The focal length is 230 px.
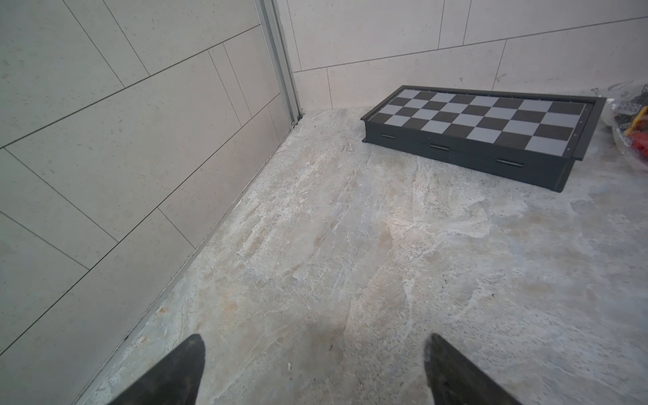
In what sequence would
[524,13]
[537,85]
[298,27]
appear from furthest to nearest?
1. [298,27]
2. [537,85]
3. [524,13]

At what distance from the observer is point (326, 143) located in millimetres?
408

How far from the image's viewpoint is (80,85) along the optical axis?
0.768 ft

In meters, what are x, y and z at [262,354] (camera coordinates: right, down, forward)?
(-0.042, 0.111, 0.194)

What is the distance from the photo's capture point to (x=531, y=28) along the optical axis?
34.6 cm

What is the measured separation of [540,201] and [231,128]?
44.5 cm

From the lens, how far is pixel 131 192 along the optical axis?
0.925 ft

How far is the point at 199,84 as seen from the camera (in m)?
0.349

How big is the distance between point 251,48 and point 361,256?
0.433 m

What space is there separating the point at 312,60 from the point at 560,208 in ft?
1.545

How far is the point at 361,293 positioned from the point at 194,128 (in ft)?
1.082

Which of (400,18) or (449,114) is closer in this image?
(449,114)

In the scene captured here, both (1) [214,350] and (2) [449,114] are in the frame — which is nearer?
(1) [214,350]

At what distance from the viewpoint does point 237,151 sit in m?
0.430

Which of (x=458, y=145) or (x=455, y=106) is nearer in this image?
(x=458, y=145)

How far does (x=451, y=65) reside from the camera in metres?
0.408

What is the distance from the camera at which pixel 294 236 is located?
0.907 feet

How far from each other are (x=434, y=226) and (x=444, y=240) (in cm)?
1.9

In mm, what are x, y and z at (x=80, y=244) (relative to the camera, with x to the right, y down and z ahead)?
(-250, 29, 244)

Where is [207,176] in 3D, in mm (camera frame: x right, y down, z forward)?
(-175, -60, 375)

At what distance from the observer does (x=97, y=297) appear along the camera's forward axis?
0.852 feet

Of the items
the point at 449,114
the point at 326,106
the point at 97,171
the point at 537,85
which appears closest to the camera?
the point at 97,171

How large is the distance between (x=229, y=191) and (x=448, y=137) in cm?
35.6
